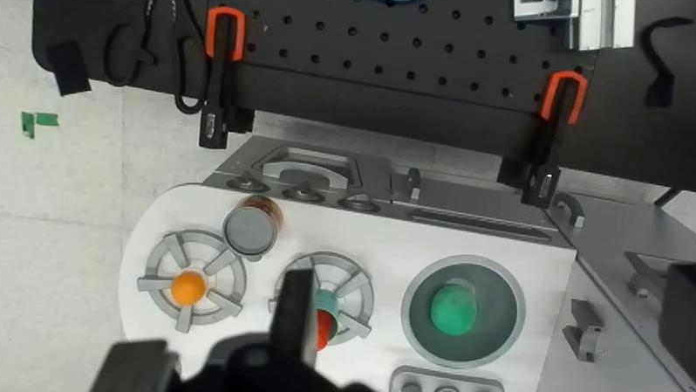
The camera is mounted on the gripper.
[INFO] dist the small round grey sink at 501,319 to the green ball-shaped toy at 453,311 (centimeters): 6.4
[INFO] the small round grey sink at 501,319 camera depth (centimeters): 83.3
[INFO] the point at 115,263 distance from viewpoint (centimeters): 147.4
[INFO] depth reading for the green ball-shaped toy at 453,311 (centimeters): 83.5
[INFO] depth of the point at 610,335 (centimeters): 65.2
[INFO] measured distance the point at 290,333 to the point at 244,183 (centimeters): 77.9
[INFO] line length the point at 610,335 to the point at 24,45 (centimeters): 125.0
